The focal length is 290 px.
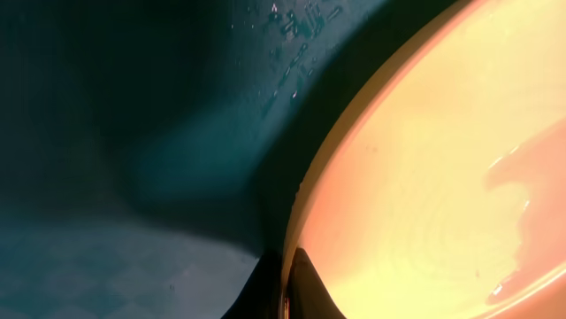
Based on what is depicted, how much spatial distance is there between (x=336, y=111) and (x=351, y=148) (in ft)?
0.046

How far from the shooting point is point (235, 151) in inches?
3.10

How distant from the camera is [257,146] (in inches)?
3.13

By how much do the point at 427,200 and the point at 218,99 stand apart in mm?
84

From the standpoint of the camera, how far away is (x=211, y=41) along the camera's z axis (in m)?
0.064

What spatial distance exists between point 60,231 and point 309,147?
0.073 m

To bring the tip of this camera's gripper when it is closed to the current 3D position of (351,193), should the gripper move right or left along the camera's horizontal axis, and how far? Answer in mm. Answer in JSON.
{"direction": "right", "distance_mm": 23}

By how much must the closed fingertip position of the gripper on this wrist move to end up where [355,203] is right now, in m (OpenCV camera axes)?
(0.025, -0.019, 0.003)

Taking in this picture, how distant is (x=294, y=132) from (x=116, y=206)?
0.174ft

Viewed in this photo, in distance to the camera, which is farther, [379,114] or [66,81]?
[379,114]

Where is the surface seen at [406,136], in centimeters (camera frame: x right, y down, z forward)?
(3.9, -0.7, 9.1)

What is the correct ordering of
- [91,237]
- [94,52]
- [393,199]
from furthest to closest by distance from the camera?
[393,199]
[91,237]
[94,52]

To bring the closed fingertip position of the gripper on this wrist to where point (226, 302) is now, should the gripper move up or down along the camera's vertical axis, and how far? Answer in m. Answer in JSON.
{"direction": "down", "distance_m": 0.020}

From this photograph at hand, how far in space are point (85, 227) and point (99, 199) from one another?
1.0 centimetres

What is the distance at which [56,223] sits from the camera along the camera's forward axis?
0.250 ft

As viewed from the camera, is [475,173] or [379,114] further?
[475,173]

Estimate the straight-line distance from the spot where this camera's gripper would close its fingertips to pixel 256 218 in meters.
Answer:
0.018

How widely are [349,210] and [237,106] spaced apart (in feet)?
0.173

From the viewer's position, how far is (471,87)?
8.8 centimetres

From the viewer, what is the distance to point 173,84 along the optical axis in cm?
6.7

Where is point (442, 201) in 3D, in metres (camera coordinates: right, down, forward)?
(0.061, 0.016, 0.109)

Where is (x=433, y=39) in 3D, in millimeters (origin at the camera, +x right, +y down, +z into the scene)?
(41, -33, 79)

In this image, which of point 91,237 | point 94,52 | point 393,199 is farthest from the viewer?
point 393,199

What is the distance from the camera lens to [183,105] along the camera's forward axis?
7.0 cm

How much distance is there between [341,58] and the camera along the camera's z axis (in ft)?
0.241

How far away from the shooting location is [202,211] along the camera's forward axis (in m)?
0.085
